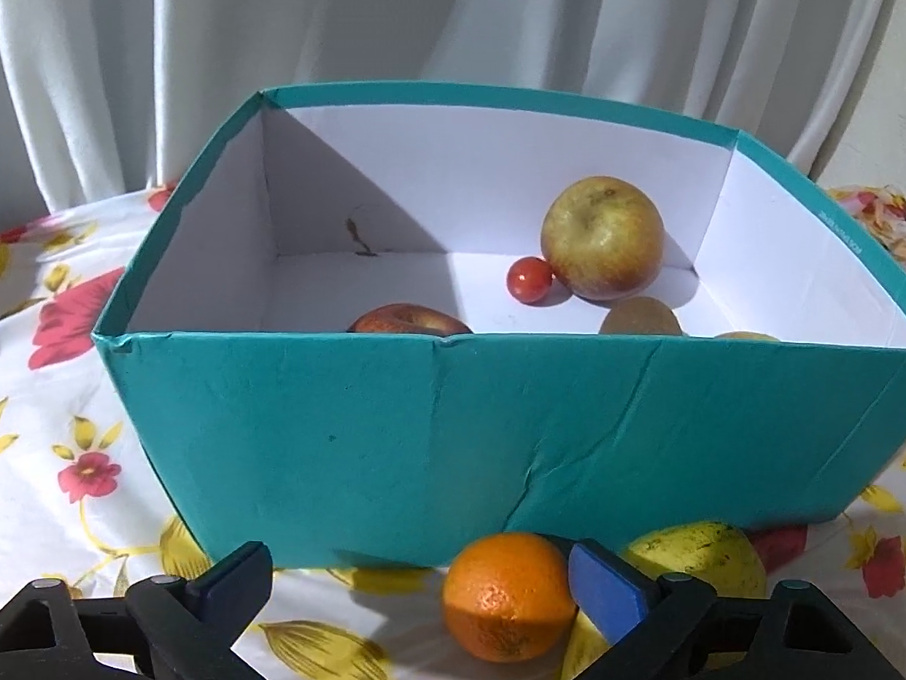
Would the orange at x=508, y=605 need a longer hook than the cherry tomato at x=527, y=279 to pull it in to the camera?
no
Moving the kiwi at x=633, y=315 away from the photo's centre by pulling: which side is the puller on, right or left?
right
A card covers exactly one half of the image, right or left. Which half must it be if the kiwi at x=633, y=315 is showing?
left
